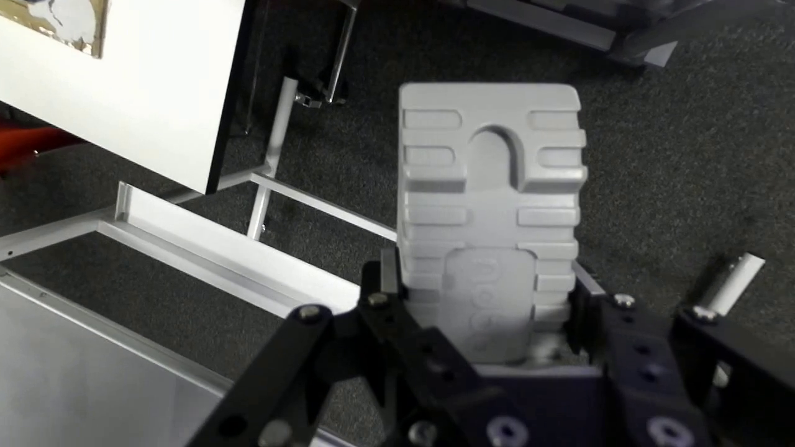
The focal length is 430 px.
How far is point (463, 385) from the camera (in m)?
0.08
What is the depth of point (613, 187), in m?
1.15
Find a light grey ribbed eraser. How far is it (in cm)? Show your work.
Pixel: (492, 174)
Endpoints: (397, 222), (577, 223)
Apparent size = √((577 - 397)² + (223 - 222)²) = 180 px
Physical size ≈ 5.7 cm
Depth = focal length × physical size / apparent size = 430 × 5.7 / 180 = 13.6 cm
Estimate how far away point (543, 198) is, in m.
0.14
